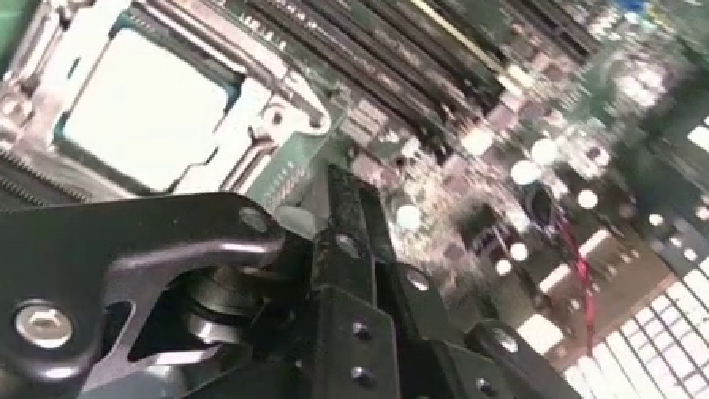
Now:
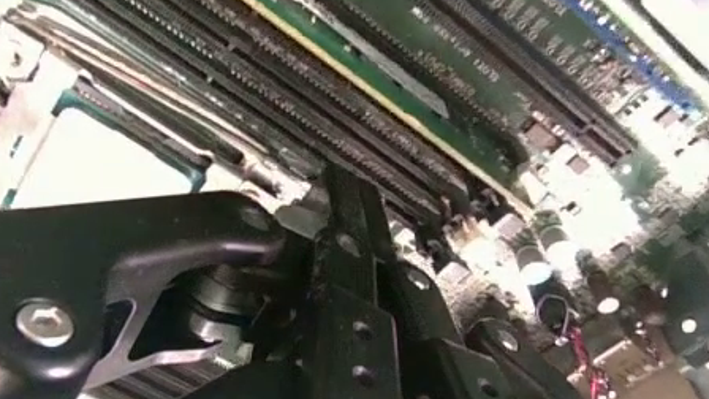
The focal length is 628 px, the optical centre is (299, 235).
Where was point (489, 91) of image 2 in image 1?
[478, 8]
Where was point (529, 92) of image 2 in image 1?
[511, 2]
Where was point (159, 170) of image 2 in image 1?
[199, 86]
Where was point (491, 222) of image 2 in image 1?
[484, 115]
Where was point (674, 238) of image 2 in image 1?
[637, 139]
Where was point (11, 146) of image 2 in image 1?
[69, 68]
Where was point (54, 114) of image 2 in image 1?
[110, 36]
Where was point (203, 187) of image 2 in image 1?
[237, 101]
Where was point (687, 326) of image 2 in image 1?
[653, 220]
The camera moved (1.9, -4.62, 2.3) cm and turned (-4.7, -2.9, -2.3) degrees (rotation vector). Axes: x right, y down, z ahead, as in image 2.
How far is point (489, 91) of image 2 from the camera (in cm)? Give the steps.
Match in image 1: (478, 8)
Lens distortion: small
With the camera's turn undone = (478, 8) rotated by (4.7, 2.9, 2.3) degrees = (530, -48)
Parallax in y = -48 - 91 = -139 px
Pixels from centre = -48 - 235 = -283 px
Depth = (focal length * move down - pixels from centre * move ahead) / parallax = (628 * (-4.62) - (-283) * 2.3) / (-139) = (-2901.36 - (-650.9)) / (-139) = -2250.46 / (-139) = 16.2 cm
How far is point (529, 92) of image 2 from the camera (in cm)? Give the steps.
Match in image 1: (511, 2)
Lens distortion: small
With the camera's turn undone = (511, 2) rotated by (4.7, 2.9, 2.3) degrees = (566, -54)
Parallax in y = -54 - 92 = -146 px
Pixels from centre = -54 - 235 = -289 px
Depth = (focal length * move down - pixels from centre * move ahead) / parallax = (628 * (-4.62) - (-289) * 2.3) / (-146) = (-2901.36 - (-664.7)) / (-146) = -2236.66 / (-146) = 15.3 cm
